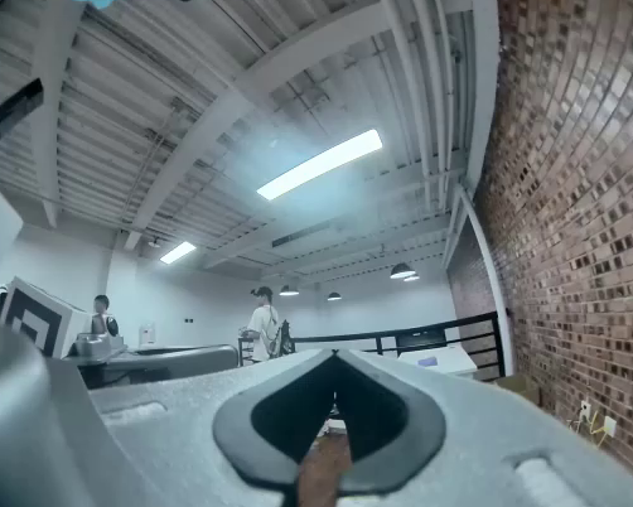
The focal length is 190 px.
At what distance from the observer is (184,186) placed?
2.31 m

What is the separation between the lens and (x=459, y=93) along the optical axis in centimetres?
123.4

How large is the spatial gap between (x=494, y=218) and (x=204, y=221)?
418.5 centimetres

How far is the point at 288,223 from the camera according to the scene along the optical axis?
10.350 feet

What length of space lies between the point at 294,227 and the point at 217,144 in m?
1.63

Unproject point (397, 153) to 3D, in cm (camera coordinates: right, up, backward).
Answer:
(98.9, 125.8, -208.3)

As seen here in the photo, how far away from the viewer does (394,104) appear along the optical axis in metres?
1.49

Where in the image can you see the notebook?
(428, 361)

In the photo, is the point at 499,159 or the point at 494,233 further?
the point at 494,233

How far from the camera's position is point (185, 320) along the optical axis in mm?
3908

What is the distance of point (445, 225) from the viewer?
11.199 ft

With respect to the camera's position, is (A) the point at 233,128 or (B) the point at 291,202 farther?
(B) the point at 291,202

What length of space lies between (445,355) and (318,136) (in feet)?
8.08

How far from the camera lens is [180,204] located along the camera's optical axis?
266.4 cm

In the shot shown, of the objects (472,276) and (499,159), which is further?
(472,276)

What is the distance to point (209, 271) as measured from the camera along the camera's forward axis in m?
4.72

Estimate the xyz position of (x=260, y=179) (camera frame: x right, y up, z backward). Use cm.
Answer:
(-75.7, 97.7, -243.1)

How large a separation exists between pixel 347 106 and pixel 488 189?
5.306ft
